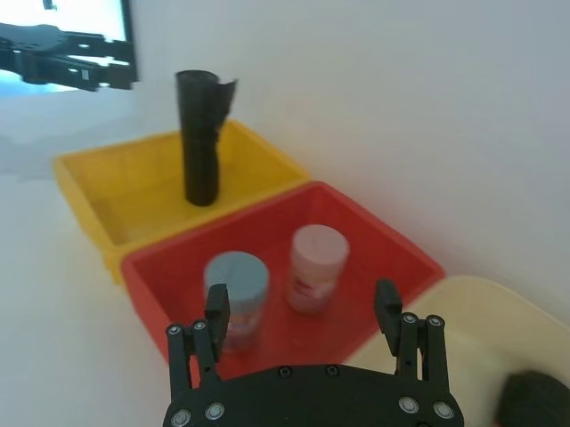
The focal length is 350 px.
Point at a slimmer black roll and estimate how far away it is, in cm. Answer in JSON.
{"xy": [205, 100], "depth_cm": 36.5}
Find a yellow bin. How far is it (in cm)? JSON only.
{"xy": [123, 190], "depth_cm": 45.1}
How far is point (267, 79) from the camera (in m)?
0.517
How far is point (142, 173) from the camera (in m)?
0.456
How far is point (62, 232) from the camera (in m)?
0.392
